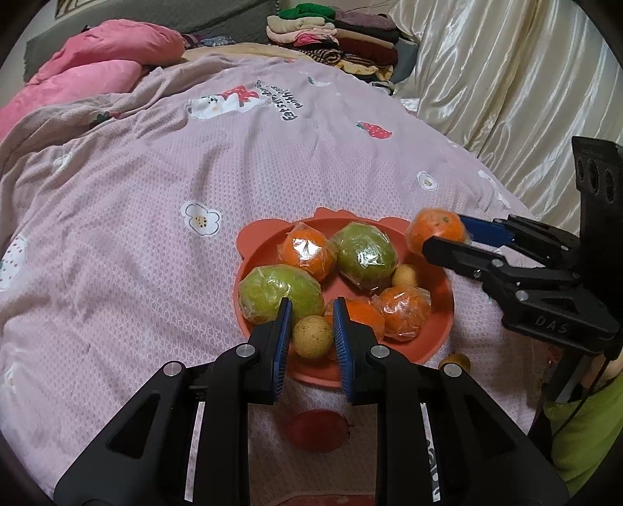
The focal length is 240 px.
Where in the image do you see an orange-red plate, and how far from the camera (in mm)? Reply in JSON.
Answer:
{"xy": [444, 311], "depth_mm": 152}

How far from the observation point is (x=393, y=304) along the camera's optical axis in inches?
5.65

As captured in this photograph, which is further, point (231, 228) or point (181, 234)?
point (231, 228)

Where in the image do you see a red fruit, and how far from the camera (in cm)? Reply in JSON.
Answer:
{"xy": [317, 428], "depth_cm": 10.1}

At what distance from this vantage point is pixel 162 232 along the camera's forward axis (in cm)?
15.9

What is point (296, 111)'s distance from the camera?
34.4 centimetres

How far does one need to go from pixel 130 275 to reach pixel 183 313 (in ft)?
0.159

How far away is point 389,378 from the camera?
64 mm

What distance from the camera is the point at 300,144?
274 mm

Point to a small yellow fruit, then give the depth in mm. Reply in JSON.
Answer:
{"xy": [404, 275], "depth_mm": 168}

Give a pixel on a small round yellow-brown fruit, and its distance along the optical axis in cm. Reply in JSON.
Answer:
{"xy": [311, 337], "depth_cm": 11.1}

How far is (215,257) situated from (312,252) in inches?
2.78

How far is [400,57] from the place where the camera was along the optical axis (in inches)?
49.59

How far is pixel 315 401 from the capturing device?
0.123 metres

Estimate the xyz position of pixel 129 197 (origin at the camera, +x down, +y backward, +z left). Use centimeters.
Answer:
(-4.7, -16.9, 16.6)

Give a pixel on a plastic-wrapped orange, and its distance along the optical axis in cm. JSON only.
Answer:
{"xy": [435, 229], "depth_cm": 13.9}

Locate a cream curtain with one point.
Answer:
(505, 78)

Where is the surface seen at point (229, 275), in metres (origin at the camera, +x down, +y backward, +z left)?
(0.018, -0.159, 0.057)

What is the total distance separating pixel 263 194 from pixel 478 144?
1.555 m

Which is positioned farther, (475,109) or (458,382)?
(475,109)

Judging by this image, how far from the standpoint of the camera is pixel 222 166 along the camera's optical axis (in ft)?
0.708

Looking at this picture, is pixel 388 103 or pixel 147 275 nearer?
pixel 147 275

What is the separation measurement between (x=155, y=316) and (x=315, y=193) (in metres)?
0.173
